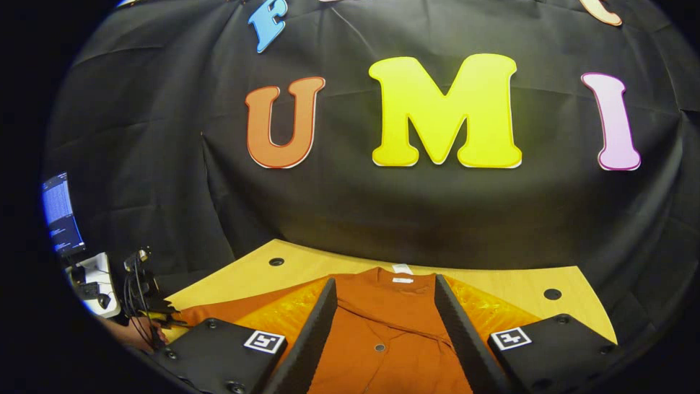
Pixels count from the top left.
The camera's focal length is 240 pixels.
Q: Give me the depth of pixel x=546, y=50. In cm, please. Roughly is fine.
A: 30
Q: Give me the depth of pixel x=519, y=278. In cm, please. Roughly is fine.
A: 48
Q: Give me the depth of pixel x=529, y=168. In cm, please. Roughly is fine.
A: 41
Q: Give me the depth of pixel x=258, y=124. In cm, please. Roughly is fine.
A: 70
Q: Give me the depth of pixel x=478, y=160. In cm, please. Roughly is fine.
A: 46
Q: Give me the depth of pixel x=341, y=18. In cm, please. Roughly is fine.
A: 51
